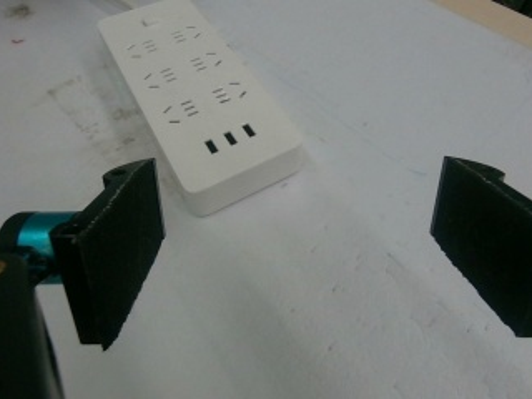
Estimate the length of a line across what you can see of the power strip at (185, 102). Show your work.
Actual size ≈ 8.5 cm
Edges: (146, 122), (247, 72)
Apparent size = √((247 − 146)² + (122 − 72)²) = 113 px
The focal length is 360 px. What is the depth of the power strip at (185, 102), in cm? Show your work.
Distance = focal length × actual size / apparent size = 360 × 8.5 / 113 = 27.1 cm
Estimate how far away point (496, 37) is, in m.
0.34
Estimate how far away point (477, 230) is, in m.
0.09
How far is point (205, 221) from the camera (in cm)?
24.1
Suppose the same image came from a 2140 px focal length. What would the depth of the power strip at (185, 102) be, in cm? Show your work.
Distance = focal length × actual size / apparent size = 2140 × 8.5 / 113 = 161.0 cm
